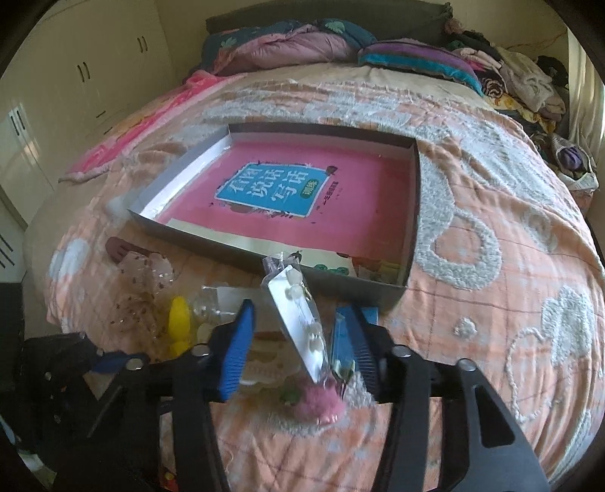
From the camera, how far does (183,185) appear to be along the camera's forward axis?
29.6cm

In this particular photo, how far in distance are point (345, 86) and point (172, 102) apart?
0.67 meters

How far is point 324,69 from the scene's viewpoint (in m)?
0.82

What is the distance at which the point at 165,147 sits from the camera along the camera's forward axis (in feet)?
1.28

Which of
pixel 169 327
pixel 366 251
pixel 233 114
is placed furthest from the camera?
pixel 233 114

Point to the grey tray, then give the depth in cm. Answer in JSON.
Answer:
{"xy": [414, 211], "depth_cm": 17.7}

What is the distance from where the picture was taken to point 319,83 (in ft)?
1.84

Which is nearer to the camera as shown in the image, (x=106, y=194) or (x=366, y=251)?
(x=366, y=251)

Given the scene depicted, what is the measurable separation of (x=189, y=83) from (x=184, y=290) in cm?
129.0

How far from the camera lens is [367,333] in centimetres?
8.8

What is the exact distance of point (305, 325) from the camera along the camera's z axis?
115 mm

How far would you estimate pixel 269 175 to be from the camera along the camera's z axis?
0.910 feet

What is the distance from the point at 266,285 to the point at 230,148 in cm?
32.2

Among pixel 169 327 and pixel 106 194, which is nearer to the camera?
pixel 169 327

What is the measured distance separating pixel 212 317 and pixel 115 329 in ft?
0.46

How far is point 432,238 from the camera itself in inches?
7.65

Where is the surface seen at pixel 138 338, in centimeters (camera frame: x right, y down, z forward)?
(-15.6, 8.7, 17.1)

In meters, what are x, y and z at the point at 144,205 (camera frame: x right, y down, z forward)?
(-0.199, -0.054, 0.244)
